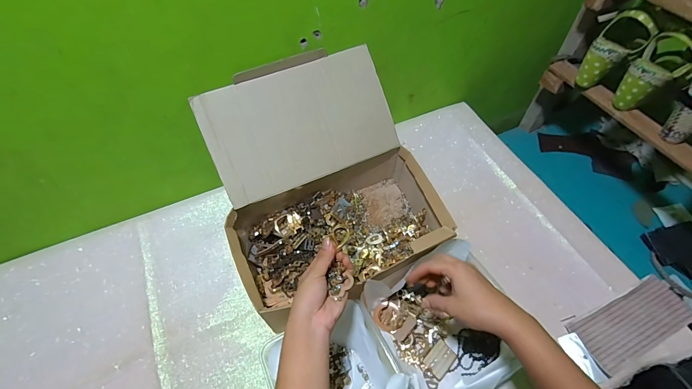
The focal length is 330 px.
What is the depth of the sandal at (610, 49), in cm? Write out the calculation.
Endpoints: (576, 86), (648, 14)
Real size ≈ 19.3 cm
Size in pixels = √((648 - 576)² + (86 - 14)²) = 102 px
Depth = focal length × real size / size in pixels = 330 × 19.3 / 102 = 62.4 cm
